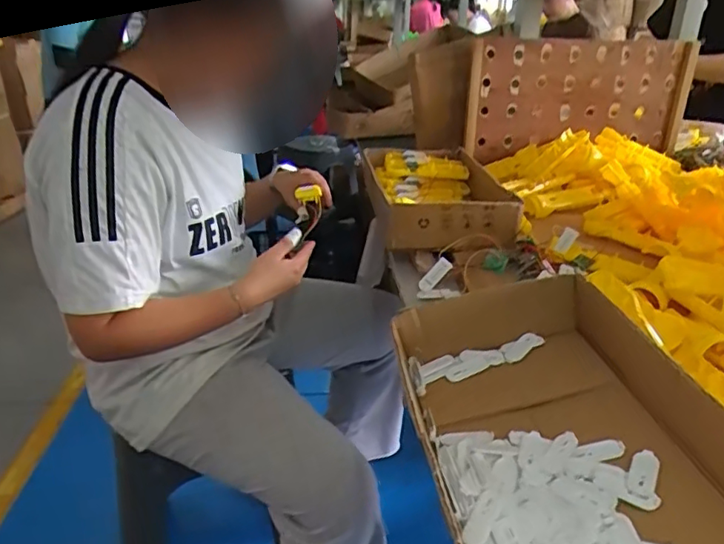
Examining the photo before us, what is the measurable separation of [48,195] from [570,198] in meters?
0.896

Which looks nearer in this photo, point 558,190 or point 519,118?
point 558,190

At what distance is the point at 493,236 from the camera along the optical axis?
88.3 centimetres

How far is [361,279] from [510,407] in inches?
28.05

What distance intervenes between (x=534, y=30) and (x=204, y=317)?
0.968 meters

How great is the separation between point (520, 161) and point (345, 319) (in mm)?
539

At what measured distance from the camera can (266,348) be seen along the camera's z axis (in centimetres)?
97.7

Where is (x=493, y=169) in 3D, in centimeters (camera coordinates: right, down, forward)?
(28.8, -22.5, 124.3)

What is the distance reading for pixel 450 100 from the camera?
1.303 meters

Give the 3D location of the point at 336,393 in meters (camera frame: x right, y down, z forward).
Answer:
(-0.055, 0.268, 1.248)

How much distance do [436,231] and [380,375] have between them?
1.433 ft

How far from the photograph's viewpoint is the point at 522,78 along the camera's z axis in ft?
4.163

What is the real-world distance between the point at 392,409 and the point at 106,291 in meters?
0.744

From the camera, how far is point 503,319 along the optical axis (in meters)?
0.639

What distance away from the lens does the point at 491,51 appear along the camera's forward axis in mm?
1256

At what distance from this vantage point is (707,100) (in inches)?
71.25

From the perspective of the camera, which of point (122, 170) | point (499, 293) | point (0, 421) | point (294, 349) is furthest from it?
point (0, 421)

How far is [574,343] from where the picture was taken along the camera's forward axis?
2.059 ft

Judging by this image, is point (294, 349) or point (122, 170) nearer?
point (122, 170)

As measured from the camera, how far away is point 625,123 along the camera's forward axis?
132.3cm

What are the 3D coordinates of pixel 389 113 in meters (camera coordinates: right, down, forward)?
(0.091, -0.525, 1.882)

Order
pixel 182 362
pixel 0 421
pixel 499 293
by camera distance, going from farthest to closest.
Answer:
pixel 0 421, pixel 182 362, pixel 499 293

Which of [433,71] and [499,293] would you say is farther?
[433,71]
